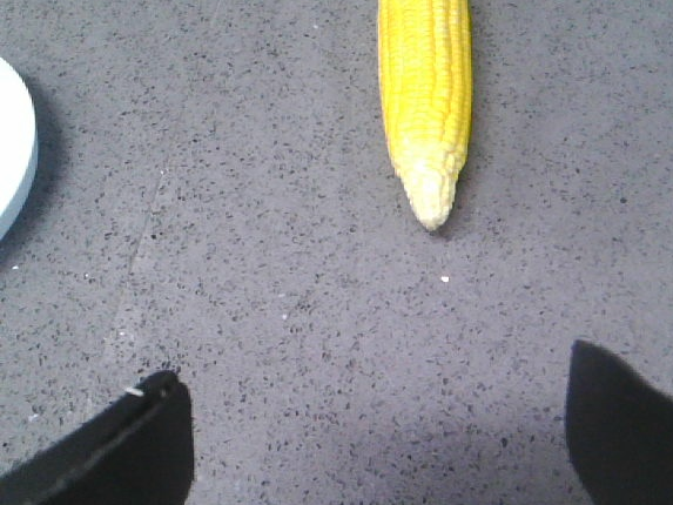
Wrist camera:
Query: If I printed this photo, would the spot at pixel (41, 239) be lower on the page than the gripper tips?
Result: no
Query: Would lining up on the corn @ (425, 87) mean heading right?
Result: yes
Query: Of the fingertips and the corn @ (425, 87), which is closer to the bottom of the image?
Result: the fingertips
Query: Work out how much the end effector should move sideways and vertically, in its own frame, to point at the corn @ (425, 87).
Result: right by 21 mm / up by 46 mm
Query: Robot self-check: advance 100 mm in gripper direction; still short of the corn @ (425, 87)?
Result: yes
